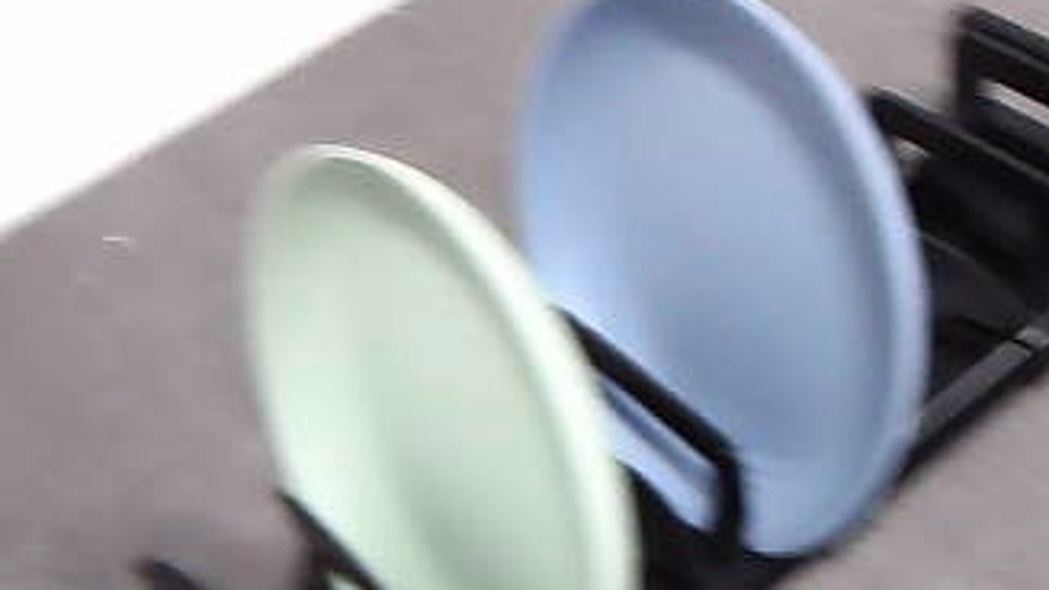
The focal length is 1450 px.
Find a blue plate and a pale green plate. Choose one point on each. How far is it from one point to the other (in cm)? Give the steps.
Blue plate: at (713, 210), depth ≈ 51.2 cm
Pale green plate: at (428, 396), depth ≈ 48.3 cm
Gap across the image ≈ 11.6 cm
Depth gap = 51.2 - 48.3 = 2.9 cm
Distance = √(gap across the image² + depth gap²) = √(11.6² + 2.9²) = 12.0 cm
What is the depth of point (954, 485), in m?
0.54
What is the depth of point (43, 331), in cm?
67.4
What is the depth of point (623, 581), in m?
0.40
